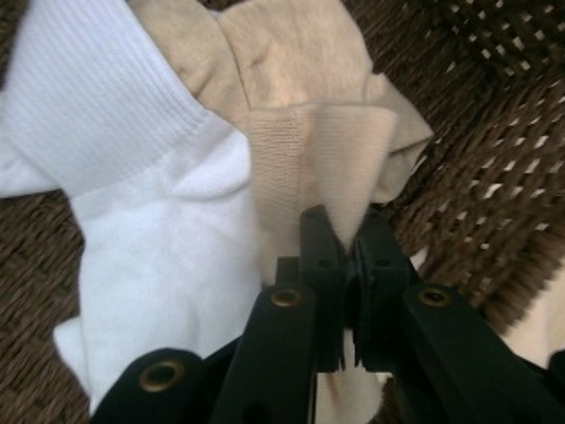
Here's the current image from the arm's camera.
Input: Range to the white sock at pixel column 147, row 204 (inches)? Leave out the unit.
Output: 7
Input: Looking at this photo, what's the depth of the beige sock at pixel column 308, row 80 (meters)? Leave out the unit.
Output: 0.18
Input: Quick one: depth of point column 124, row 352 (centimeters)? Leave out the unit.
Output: 17
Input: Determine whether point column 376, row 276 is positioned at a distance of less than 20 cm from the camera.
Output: yes
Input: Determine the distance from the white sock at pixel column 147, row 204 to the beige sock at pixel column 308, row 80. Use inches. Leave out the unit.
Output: 4
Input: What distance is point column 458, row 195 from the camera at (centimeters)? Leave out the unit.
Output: 17
